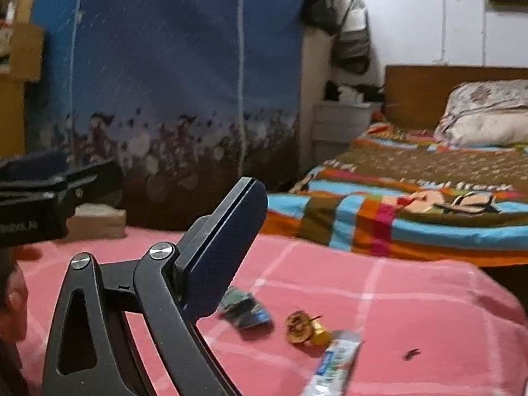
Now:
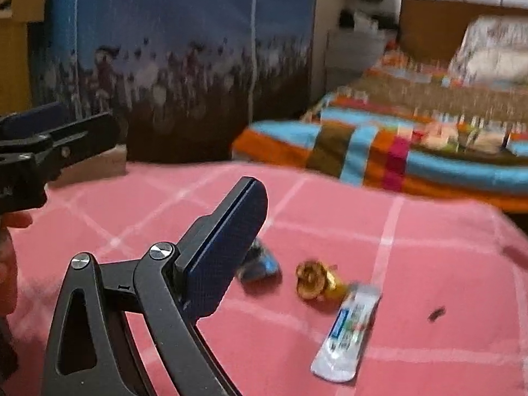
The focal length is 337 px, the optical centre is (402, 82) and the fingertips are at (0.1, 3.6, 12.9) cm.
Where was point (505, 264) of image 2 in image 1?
[478, 311]
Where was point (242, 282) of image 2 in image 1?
[238, 329]
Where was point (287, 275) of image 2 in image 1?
[278, 324]
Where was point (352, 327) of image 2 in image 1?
[336, 366]
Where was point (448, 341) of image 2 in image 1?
[422, 376]
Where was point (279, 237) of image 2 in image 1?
[270, 294]
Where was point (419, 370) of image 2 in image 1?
out of view
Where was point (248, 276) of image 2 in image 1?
[244, 325]
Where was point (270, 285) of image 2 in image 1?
[263, 332]
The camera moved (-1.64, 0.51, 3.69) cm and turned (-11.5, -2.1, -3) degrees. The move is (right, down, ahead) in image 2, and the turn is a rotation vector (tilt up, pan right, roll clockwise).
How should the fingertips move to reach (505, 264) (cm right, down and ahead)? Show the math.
Same point in image 1: (478, 311)
Lens distortion: too large to triangulate
Depth: about 22.5 cm
Right of the camera: about 8.0 cm
Down from the camera: about 14.1 cm
From the fingertips = (right, down, depth) - fingertips = (8.0, 14.1, 22.5) - (0.1, 3.6, 12.9) = (7.9, 10.5, 9.6) cm
Is that point where the fingertips would close? no
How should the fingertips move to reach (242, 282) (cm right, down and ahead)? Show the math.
Same point in image 1: (238, 329)
Lens distortion: too large to triangulate
Depth: about 17.9 cm
Right of the camera: about -10.8 cm
Down from the camera: about 13.5 cm
From the fingertips = (right, down, depth) - fingertips = (-10.8, 13.5, 17.9) - (0.1, 3.6, 12.9) = (-10.9, 9.9, 5.0) cm
Is that point where the fingertips would close? no
